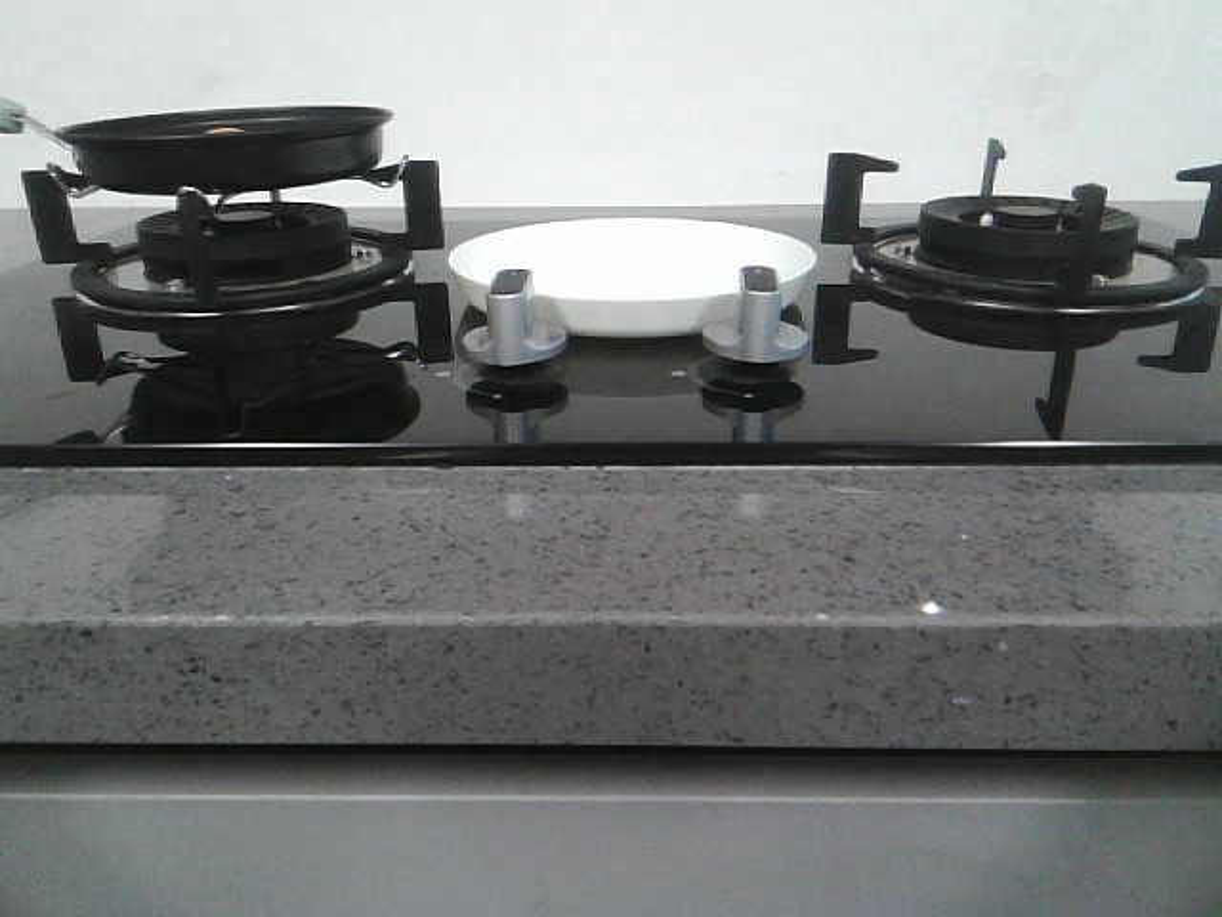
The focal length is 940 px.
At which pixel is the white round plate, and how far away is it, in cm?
(581, 262), 55.6 cm
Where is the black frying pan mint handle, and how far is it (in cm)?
(191, 149), 44.0 cm
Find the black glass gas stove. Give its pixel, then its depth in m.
(365, 333), 0.835 m
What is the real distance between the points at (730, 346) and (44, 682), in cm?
24.1
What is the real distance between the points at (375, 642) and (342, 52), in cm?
65.2
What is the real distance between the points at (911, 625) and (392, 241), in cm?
40.0
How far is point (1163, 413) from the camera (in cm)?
84.3
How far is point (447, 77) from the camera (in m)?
0.753
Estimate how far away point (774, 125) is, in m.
0.761
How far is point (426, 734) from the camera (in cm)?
24.5
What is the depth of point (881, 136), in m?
0.765
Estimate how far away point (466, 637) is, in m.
0.233
